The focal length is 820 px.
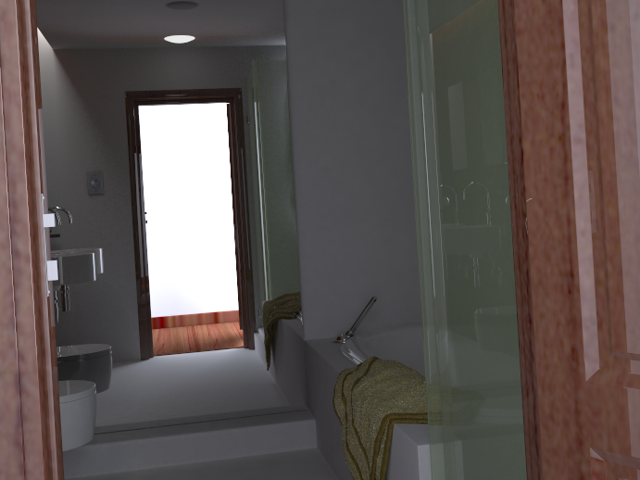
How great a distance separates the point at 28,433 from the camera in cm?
106

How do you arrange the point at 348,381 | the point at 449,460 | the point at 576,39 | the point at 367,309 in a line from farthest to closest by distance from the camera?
the point at 367,309, the point at 348,381, the point at 449,460, the point at 576,39

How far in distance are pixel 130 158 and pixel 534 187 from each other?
2786 millimetres

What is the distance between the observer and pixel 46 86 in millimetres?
3602

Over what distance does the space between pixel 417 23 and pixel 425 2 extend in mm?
85

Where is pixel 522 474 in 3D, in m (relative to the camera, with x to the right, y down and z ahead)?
(0.40, 0.46, 1.63)

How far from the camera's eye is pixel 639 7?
1004 mm

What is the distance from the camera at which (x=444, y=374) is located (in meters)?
2.07

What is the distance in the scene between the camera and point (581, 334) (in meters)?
1.11

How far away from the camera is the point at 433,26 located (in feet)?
6.39

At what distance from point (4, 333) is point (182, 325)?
2.72 metres

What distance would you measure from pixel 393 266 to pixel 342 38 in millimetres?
1113

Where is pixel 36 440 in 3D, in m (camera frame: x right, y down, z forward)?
(-0.36, 0.25, 1.07)

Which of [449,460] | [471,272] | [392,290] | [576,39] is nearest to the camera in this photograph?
[576,39]

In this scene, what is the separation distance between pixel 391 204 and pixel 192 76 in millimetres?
1106

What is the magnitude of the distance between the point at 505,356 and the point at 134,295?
7.74 feet

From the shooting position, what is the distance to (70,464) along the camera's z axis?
352 cm

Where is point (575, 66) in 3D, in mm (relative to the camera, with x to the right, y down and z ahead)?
(345, -234, 1090)

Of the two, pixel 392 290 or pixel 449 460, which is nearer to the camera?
pixel 449 460

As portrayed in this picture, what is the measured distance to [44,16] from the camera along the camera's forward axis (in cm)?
359

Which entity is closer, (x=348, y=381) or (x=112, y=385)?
(x=348, y=381)

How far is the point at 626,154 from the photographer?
40.8 inches

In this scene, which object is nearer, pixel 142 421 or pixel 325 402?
pixel 325 402
